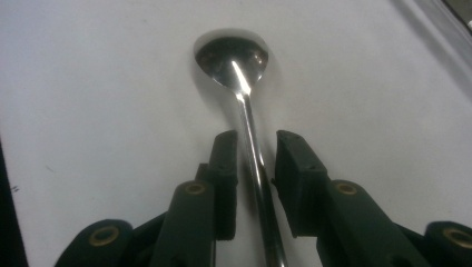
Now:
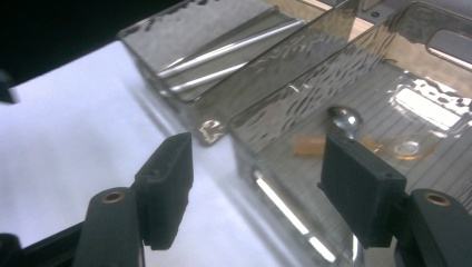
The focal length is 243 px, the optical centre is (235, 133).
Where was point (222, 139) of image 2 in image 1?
out of view
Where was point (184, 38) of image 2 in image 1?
out of view
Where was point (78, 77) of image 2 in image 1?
out of view
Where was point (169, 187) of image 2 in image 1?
on the gripper
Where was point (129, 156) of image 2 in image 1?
out of view
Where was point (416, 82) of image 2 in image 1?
out of view
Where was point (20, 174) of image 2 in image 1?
out of view
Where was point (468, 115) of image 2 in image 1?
out of view
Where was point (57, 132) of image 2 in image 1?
out of view
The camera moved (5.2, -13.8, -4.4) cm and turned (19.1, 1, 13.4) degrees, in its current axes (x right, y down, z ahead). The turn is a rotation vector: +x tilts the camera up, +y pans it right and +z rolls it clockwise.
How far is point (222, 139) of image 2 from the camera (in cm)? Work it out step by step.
Same point in image 1: out of view, so can't triangulate
Depth by eye ≈ 27.2 cm
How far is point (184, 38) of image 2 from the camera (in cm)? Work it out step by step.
Same point in image 1: out of view, so can't triangulate
Depth by eye ≈ 33.8 cm
